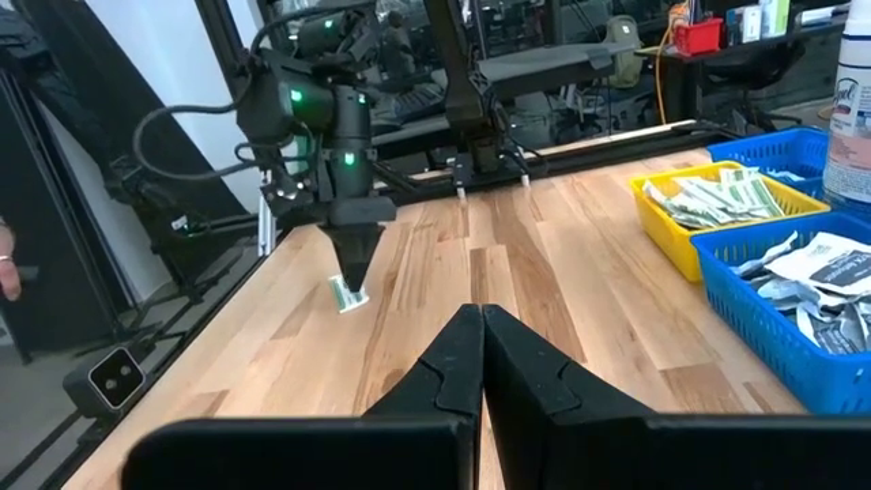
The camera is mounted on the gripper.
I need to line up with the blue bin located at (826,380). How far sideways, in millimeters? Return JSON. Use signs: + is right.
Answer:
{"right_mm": 188}
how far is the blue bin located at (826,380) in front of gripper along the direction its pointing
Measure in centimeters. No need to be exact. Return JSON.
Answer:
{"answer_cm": 9}
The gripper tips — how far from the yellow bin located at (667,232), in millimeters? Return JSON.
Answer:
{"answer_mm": 351}
